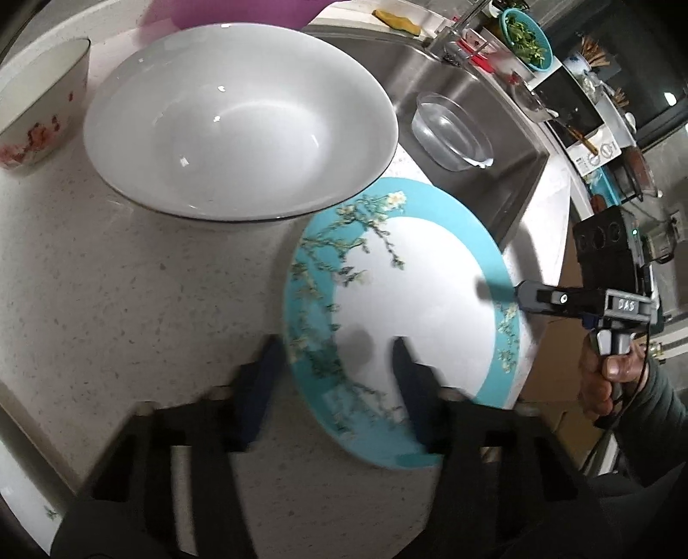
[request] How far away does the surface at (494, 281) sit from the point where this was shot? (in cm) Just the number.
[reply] 17.4
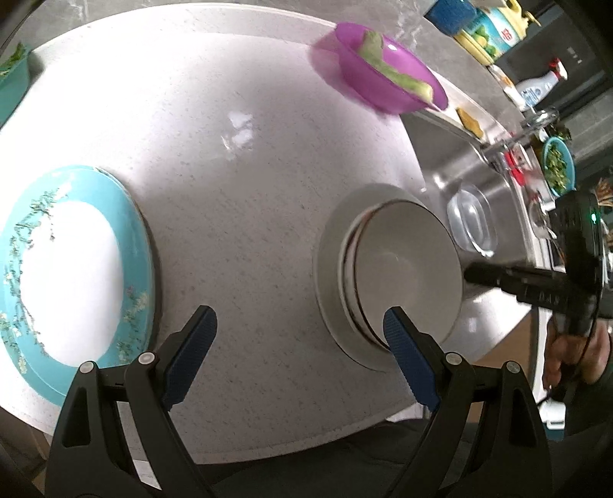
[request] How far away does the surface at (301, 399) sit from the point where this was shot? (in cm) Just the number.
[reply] 21.4
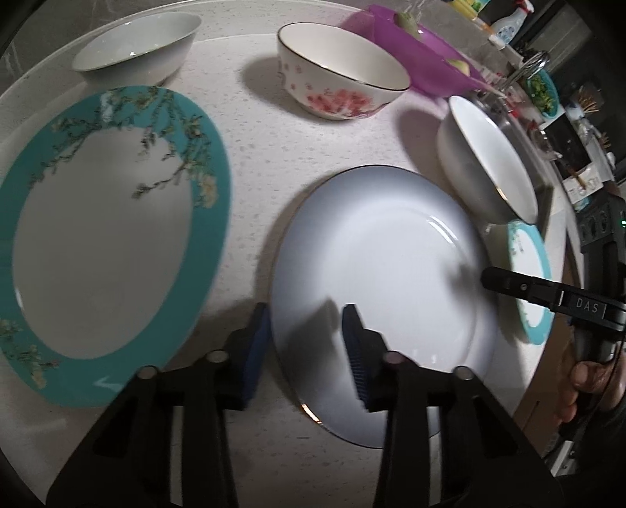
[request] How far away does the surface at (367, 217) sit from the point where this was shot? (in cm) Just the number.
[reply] 16.9
